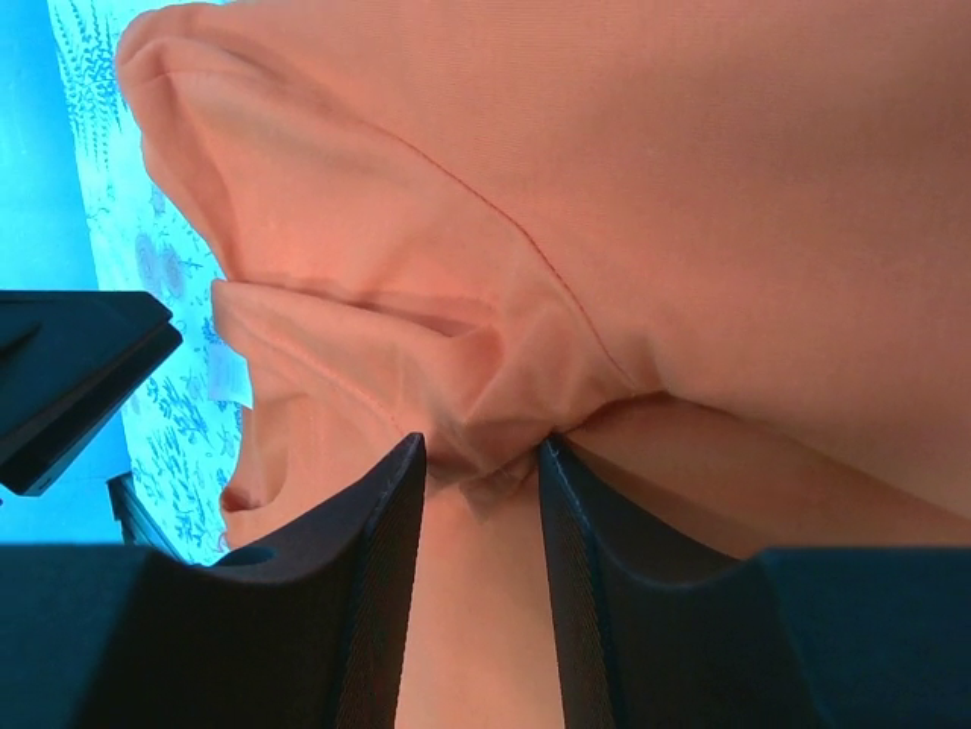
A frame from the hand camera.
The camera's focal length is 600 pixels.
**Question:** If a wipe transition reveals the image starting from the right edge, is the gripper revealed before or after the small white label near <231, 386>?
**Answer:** Before

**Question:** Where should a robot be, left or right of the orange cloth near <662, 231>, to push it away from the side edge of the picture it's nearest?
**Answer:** Right

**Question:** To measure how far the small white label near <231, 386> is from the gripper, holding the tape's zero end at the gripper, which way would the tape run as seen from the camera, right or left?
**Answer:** Left

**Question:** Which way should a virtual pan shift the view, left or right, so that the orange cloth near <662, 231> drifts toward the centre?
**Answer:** Right

